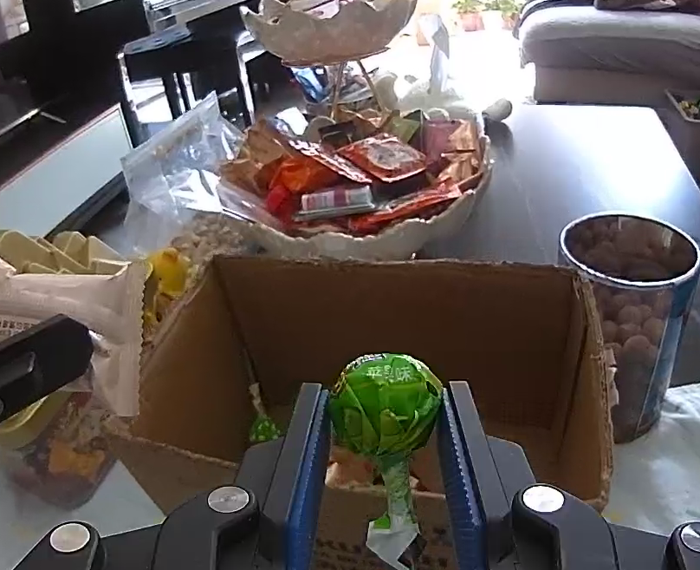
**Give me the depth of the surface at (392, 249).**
17.5 in or so.

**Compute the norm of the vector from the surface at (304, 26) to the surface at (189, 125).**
I'd say 7.6 in.

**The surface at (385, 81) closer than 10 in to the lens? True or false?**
false

